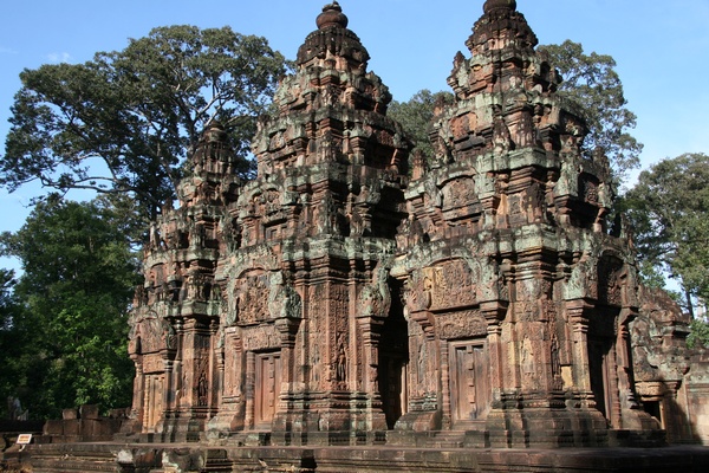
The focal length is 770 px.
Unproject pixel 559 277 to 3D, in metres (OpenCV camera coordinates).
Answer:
(3.29, 0.65, 12.34)

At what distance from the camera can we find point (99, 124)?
102 feet

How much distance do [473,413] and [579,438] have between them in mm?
1874

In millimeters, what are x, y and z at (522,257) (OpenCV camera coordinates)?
(2681, 329, 12258)

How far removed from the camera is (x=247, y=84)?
31828 millimetres

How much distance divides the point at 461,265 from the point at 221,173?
1087 centimetres

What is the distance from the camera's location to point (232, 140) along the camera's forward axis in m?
32.0

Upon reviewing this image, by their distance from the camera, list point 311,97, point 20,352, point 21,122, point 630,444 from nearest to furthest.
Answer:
point 630,444
point 311,97
point 20,352
point 21,122

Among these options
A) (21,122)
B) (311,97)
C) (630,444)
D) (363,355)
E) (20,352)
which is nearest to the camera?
(630,444)

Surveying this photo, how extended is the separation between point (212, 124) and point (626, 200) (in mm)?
16624

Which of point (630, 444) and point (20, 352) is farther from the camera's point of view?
point (20, 352)

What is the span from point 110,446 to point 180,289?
16.9 ft

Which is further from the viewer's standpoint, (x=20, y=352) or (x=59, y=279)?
(x=59, y=279)

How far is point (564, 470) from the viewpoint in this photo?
882cm

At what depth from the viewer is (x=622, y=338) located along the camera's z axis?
1301 cm

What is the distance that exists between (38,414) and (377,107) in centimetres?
1857

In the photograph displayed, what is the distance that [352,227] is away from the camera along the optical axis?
15.8 metres

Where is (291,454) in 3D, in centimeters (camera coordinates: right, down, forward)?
(-98, 338, 1195)

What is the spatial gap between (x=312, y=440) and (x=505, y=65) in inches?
312

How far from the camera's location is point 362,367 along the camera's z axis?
15.2 m

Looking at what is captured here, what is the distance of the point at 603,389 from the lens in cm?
1269

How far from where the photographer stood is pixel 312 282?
1543 centimetres

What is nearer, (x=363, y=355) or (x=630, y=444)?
(x=630, y=444)
